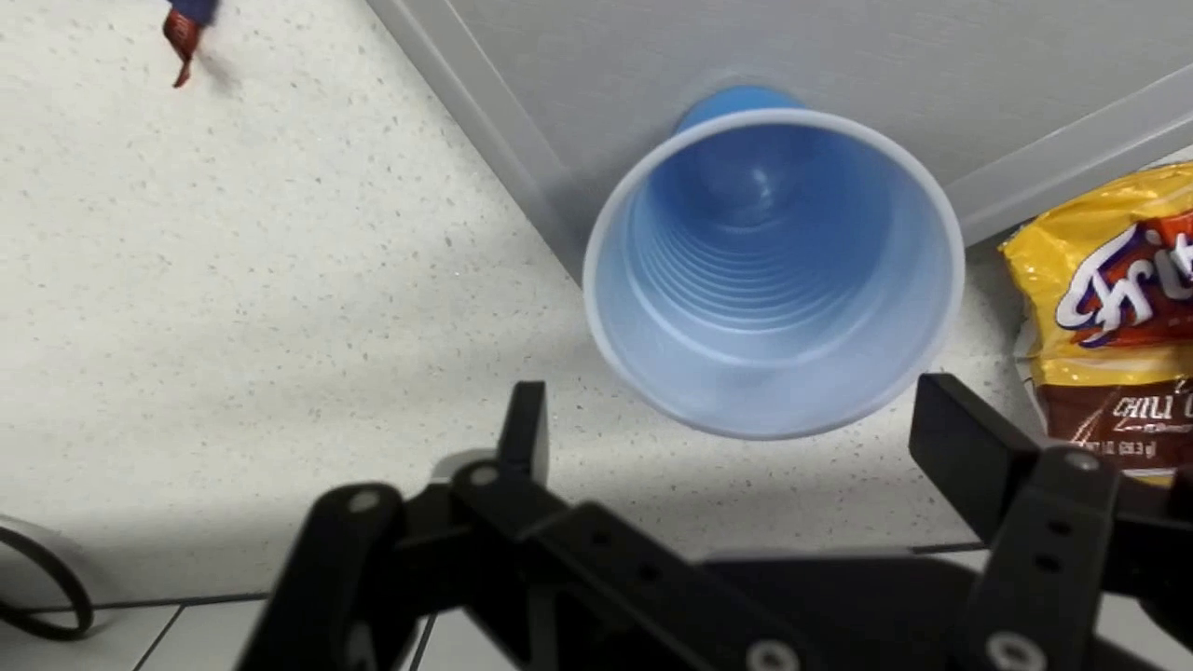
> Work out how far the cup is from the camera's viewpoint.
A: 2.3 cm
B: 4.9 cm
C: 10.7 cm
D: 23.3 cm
D
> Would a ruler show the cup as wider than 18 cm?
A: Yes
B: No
B
